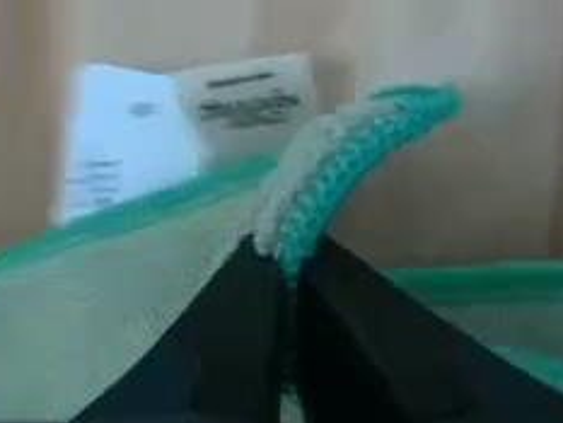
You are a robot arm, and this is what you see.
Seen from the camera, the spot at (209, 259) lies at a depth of 6 in.
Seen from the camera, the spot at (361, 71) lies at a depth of 5 in.
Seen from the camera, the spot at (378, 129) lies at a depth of 5 in.
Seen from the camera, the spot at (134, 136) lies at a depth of 6 in.
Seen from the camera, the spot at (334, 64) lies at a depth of 5 in.
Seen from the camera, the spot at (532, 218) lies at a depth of 5 in.
